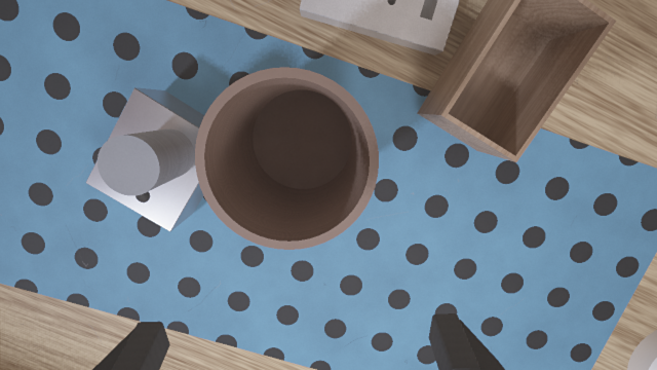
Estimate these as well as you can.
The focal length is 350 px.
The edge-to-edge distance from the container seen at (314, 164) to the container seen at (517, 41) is 0.049 metres.
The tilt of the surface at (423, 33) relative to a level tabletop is 0°.
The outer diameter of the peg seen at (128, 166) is 0.033 metres.
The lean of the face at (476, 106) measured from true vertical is 90°.
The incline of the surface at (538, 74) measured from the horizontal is 90°.
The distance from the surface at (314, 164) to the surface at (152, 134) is 0.121 metres.
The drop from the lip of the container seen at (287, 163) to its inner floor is 0.113 metres.
